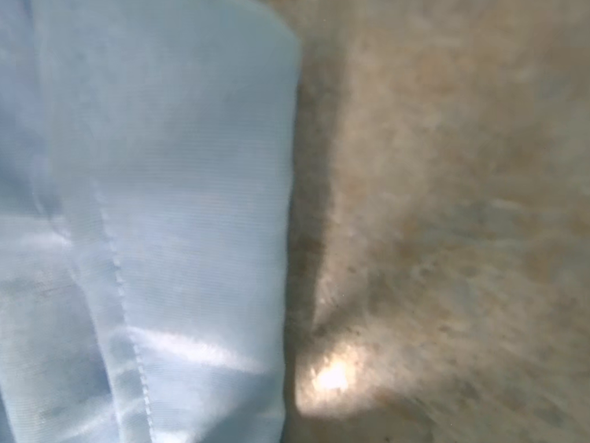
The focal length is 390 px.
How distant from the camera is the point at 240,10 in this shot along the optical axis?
61 millimetres

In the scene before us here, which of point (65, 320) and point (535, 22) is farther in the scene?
point (65, 320)

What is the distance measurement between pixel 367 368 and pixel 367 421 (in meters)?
0.012

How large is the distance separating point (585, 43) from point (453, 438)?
58 millimetres

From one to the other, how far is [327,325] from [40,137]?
0.210ft

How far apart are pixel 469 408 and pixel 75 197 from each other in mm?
79

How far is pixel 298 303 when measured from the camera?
0.077 meters

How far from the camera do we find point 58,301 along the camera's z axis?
81mm

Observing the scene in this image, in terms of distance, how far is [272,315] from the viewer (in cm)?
7.5

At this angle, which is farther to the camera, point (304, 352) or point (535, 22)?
point (304, 352)

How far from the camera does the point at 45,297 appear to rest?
0.263ft

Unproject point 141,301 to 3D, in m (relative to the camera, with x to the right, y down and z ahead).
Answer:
(-0.031, 0.015, 0.075)

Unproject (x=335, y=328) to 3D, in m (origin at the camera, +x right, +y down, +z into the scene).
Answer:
(0.007, 0.019, 0.075)

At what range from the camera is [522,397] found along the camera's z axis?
6.5cm

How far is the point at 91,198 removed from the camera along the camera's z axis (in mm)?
70

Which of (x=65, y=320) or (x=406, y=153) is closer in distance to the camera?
(x=406, y=153)

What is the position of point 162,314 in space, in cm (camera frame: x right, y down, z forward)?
(-2.7, 1.8, 7.4)

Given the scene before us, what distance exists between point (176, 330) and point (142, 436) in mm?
32

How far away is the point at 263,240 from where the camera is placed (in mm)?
70

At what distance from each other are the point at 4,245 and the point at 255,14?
0.067 metres

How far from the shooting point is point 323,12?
0.201ft
